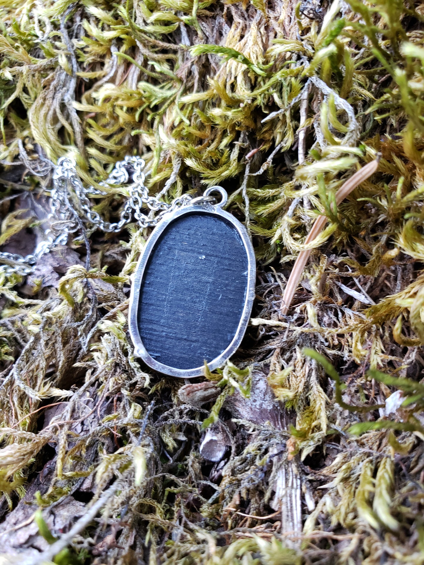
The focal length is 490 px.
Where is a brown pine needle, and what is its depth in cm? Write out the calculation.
Location: (318, 230)
Edge pixels: (281, 311), (378, 156)
Size in the image = √((378 − 281)² + (311 − 156)²) = 183 px
Actual size ≈ 2.8 cm
Depth = focal length × actual size / size in the image = 490 × 2.8 / 183 = 7.5 cm
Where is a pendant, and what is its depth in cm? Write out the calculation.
Location: (193, 290)
Edge pixels: (175, 376), (215, 186)
Size in the image = √((215 − 175)² + (376 − 186)²) = 194 px
Actual size ≈ 3.4 cm
Depth = focal length × actual size / size in the image = 490 × 3.4 / 194 = 8.6 cm
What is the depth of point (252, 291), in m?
0.085
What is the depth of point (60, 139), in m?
0.098
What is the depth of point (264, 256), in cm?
8.8
